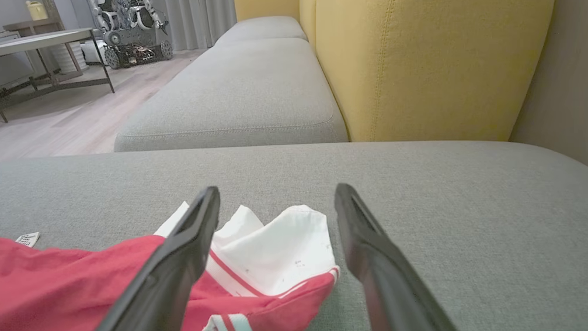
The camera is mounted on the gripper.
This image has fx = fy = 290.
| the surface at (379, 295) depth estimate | 3 inches |
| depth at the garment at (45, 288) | 8 inches |
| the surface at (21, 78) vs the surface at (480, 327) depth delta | 77 inches |
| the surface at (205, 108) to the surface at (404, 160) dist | 19 inches |
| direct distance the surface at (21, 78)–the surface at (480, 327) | 126 inches |
